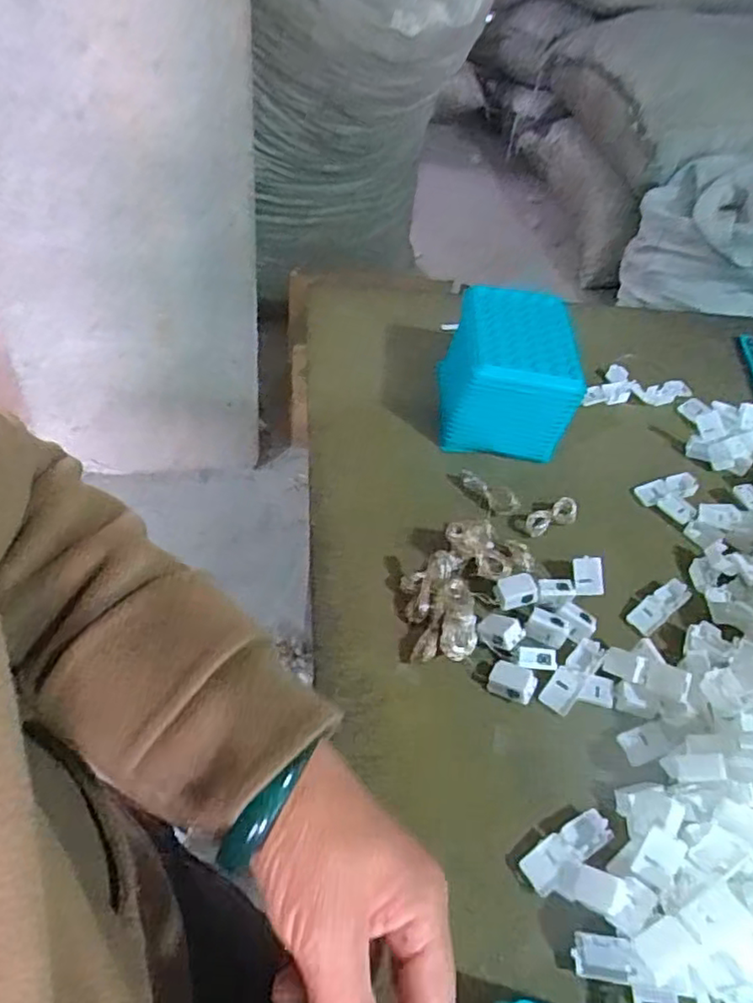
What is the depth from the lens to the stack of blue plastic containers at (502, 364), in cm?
55.0
